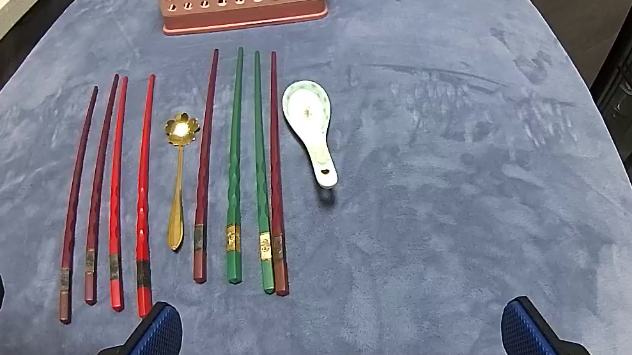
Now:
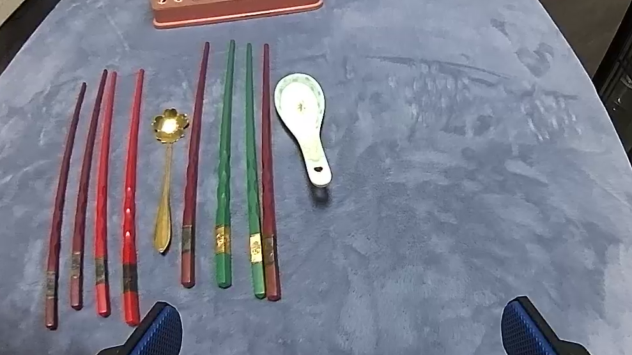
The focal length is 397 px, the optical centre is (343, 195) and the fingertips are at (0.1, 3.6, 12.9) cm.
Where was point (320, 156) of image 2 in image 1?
[326, 159]
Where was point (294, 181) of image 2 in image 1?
[301, 183]
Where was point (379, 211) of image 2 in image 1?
[380, 214]
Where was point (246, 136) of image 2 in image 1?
[255, 141]
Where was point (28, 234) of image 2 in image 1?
[41, 233]
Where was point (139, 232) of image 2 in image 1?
[152, 231]
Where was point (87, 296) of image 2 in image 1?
[101, 291]
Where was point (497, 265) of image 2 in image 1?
[494, 264]
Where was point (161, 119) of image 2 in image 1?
[173, 123]
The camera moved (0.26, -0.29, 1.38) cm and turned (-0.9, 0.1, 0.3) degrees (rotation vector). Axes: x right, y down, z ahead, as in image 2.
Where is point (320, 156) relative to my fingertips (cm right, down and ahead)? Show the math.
In image 1: (326, 159)
Lens distortion: small
Without the rotation = (326, 159) rotated by (0.9, -0.1, -0.3) degrees = (325, 153)
Shift in x = 325 - 320 = 5 px, too small to triangulate
Depth by eye ≈ 25.3 cm
Right of the camera = (x - centre x) · depth / focal length = (320 - 343) · 25.3 / 397 = -1.5 cm
Down from the camera = (y - centre y) · depth / focal length = (156 - 195) · 25.3 / 397 = -2.5 cm
Offset = (right, down, depth) - fingertips = (-1.5, -2.5, 25.3) - (0.1, 3.6, 12.9) = (-1.6, -6.1, 12.4) cm
Would the fingertips close on that exact spot? no
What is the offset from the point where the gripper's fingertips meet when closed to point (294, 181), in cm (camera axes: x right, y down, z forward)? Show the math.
In image 1: (301, 183)
Lens distortion: small
Without the rotation = (301, 183) rotated by (0.9, -0.1, -0.3) degrees = (300, 177)
Shift in x = 300 - 294 = 6 px, too small to triangulate
Depth by eye ≈ 26.9 cm
Right of the camera = (x - centre x) · depth / focal length = (294 - 343) · 26.9 / 397 = -3.3 cm
Down from the camera = (y - centre y) · depth / focal length = (181 - 195) · 26.9 / 397 = -0.9 cm
Offset = (right, down, depth) - fingertips = (-3.3, -0.9, 26.9) - (0.1, 3.6, 12.9) = (-3.4, -4.5, 14.0) cm
Would the fingertips close on that exact spot? no
